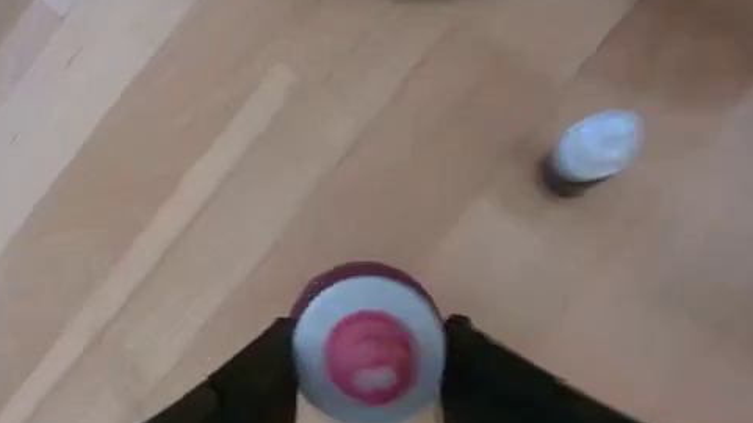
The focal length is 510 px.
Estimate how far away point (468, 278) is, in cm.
18.4
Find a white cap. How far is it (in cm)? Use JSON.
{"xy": [598, 146], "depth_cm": 13.9}
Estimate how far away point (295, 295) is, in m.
0.20
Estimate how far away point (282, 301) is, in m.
0.20
